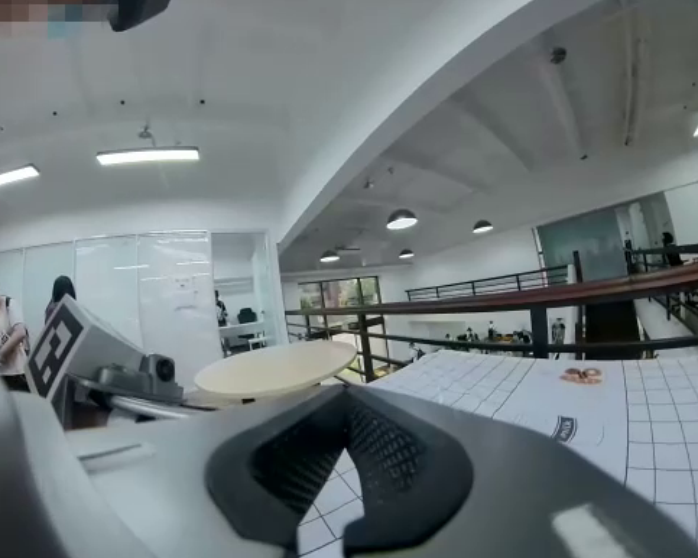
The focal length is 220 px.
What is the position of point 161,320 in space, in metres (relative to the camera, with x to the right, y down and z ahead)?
(-2.705, 0.590, 2.533)

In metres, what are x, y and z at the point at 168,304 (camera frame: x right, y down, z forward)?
(-2.623, 0.363, 2.618)

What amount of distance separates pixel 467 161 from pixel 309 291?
5.657 m

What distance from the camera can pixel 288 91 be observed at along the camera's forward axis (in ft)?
7.346

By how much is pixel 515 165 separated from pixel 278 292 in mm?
6076

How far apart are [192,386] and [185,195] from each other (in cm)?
298.3

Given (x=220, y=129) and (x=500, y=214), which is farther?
(x=500, y=214)

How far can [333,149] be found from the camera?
1.851 metres

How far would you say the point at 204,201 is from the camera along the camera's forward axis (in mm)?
3040

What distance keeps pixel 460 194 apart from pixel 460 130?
2670 mm

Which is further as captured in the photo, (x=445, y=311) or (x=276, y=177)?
(x=276, y=177)

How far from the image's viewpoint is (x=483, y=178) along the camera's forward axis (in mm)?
4835

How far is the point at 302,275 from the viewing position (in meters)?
6.538

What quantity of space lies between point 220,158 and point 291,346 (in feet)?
10.823

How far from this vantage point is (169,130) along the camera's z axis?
2.178 m

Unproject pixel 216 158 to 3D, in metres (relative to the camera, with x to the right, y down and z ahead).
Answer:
(-2.160, -1.980, 2.972)

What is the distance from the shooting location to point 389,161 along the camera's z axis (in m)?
3.970

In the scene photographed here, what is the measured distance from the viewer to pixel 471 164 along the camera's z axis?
422.5 cm

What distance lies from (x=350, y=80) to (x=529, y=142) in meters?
4.256

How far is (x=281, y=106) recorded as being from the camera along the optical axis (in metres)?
2.430

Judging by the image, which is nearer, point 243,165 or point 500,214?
point 243,165

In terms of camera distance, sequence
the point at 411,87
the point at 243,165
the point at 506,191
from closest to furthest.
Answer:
1. the point at 411,87
2. the point at 243,165
3. the point at 506,191

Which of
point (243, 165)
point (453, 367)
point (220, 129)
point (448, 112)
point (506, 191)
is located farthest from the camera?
point (506, 191)
